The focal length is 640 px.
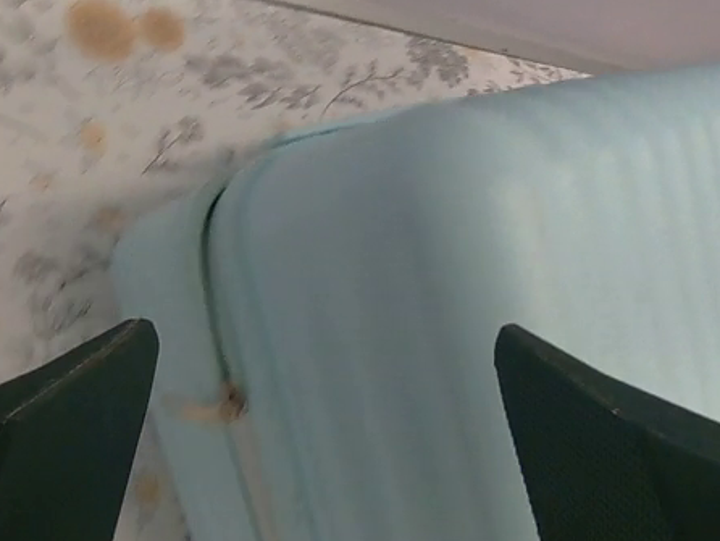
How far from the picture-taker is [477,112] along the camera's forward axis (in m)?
0.204

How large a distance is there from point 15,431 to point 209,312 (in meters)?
0.157

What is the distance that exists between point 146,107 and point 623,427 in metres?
0.352

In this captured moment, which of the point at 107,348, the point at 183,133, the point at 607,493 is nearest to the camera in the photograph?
the point at 607,493

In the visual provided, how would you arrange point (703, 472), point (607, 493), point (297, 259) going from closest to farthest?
point (703, 472) → point (607, 493) → point (297, 259)

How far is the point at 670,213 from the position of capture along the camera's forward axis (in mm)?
259

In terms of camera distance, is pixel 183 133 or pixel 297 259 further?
pixel 183 133

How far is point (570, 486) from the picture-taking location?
105 mm

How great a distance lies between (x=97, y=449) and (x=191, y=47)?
1.121 ft

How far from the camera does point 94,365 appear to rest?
11.2 cm

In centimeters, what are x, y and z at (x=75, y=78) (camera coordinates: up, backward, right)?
(10.9, -34.7, -16.2)

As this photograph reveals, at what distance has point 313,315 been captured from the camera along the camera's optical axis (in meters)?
0.215

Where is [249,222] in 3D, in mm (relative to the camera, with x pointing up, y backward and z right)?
(17, -223, -39)

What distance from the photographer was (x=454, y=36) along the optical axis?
1.911 feet

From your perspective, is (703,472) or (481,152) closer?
(703,472)

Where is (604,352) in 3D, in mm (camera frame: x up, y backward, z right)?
(-28, -219, 83)

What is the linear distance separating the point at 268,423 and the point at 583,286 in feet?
0.401

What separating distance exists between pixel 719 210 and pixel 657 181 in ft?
0.193

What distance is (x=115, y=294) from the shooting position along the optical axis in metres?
0.349

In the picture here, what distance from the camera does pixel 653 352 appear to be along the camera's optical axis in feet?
0.788

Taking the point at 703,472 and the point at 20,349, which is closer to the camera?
the point at 703,472

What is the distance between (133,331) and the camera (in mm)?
135

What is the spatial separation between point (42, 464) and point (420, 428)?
126 millimetres
